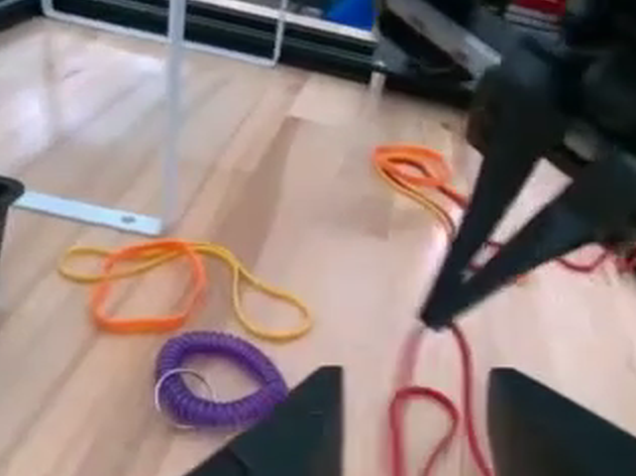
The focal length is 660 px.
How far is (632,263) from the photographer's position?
404 millimetres

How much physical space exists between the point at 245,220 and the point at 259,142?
11.0cm

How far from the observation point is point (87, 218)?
0.352 meters

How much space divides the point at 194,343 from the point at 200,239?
0.301ft

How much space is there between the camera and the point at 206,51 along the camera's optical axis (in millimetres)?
617

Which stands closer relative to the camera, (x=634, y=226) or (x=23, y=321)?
(x=634, y=226)

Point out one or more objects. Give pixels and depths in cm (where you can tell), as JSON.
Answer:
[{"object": "red rubber band", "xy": [441, 464]}, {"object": "orange band", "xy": [184, 283]}, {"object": "purple coil", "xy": [215, 374], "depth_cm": 27.2}]

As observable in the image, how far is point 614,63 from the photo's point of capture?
0.199m

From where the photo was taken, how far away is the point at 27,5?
0.605m

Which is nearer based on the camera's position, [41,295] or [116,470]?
[116,470]

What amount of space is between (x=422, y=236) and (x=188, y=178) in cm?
14.7

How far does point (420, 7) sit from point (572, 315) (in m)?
0.201

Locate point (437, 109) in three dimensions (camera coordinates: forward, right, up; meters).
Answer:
(0.594, 0.108, 0.115)

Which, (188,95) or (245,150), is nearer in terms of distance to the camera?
(245,150)

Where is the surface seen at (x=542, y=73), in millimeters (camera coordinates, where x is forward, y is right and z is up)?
(205, 71, 51)

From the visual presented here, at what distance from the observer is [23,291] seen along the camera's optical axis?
0.978ft

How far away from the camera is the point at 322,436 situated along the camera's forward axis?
8.0cm

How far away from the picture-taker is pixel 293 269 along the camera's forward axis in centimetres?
34.7
